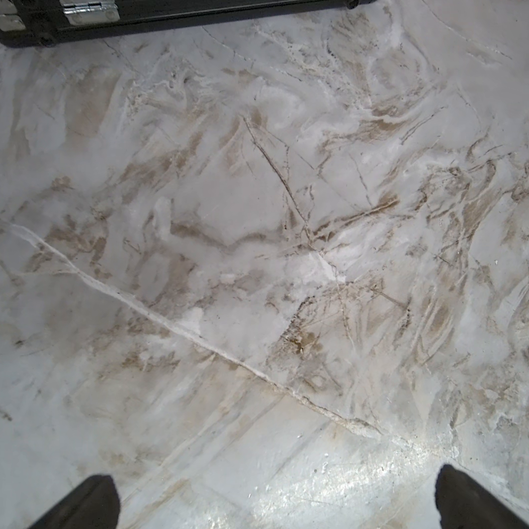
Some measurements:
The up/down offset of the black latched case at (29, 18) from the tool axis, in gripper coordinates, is 140 mm up.
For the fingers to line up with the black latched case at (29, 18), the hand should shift 157 mm left.
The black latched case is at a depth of 211 mm.
